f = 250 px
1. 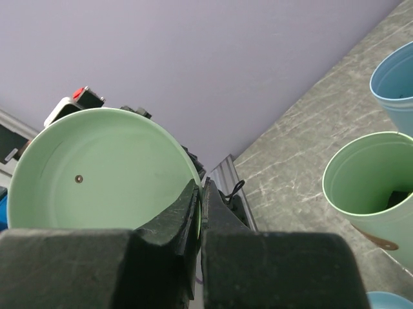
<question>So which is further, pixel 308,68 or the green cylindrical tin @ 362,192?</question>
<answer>pixel 308,68</answer>
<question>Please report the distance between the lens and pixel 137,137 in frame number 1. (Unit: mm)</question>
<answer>~146 millimeters</answer>
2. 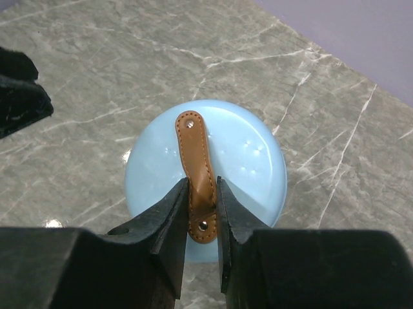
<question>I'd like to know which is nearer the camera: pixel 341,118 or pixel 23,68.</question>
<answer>pixel 23,68</answer>
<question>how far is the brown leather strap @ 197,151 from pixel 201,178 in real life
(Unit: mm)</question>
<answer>~18 millimeters</answer>
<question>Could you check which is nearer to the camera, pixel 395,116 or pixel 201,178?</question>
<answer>pixel 201,178</answer>
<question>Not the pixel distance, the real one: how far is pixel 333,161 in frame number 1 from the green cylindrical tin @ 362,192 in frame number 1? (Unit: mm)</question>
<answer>~69 millimeters</answer>
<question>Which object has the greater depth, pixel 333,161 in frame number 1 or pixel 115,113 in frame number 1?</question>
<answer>pixel 333,161 in frame number 1</answer>
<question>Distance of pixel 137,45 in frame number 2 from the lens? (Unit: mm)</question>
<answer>~402 millimeters</answer>
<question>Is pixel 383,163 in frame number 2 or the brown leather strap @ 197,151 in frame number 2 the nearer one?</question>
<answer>the brown leather strap @ 197,151 in frame number 2</answer>
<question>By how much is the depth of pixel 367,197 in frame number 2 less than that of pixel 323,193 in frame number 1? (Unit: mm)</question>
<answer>155 millimeters</answer>
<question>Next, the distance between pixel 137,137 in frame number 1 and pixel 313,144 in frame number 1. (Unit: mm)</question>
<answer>~521 millimeters</answer>
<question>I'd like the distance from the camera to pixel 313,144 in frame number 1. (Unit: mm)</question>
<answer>~586 millimeters</answer>
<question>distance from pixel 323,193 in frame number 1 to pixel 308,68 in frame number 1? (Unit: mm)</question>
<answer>~408 millimeters</answer>
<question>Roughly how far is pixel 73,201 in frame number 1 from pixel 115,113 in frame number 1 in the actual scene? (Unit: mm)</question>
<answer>~65 millimeters</answer>
